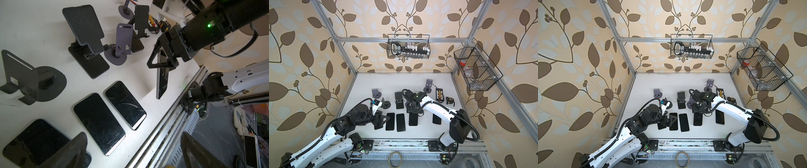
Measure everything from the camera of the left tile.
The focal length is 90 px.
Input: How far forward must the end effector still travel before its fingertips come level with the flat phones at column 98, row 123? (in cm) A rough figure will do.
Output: About 12 cm.
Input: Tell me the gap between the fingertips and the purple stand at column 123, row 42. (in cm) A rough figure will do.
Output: I'd put it at 26 cm.
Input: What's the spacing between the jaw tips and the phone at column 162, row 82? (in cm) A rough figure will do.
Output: That's about 19 cm.
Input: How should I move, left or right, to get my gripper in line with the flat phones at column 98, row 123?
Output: Confirmed: left.
